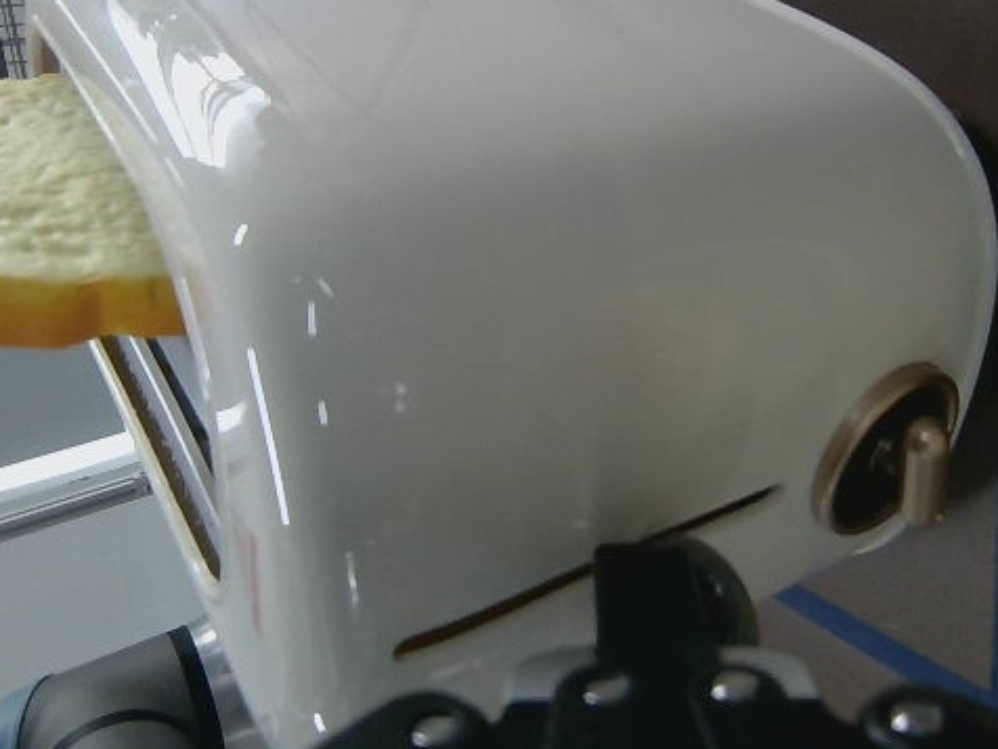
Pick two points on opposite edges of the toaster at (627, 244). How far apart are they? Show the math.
Real span: about 21.1 cm
Endpoints: (137, 366), (976, 158)
Apparent span = sqrt((976 - 137)^2 + (366 - 158)^2) = 864 px
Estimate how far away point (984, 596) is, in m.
0.240
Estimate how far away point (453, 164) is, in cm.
15.2
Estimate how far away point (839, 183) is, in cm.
18.1
